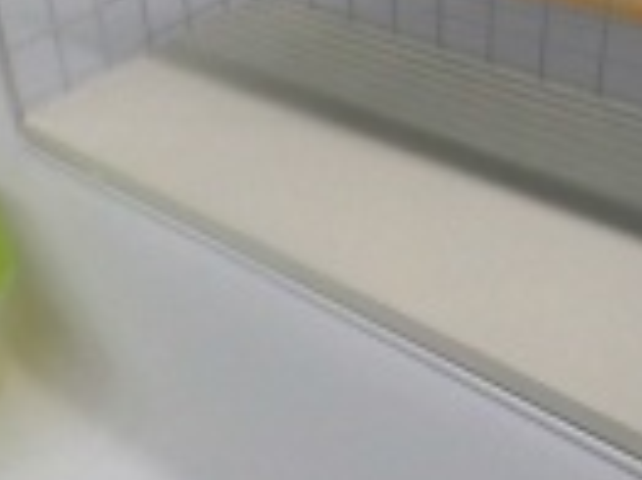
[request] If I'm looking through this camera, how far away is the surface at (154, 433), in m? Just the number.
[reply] 0.321
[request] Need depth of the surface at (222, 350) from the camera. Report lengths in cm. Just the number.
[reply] 34.9
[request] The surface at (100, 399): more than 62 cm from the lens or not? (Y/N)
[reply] N
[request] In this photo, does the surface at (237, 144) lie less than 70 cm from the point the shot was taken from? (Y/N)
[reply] Y
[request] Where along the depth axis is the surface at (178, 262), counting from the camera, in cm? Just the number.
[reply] 38.9
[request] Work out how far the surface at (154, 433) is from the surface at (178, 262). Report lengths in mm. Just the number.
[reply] 85
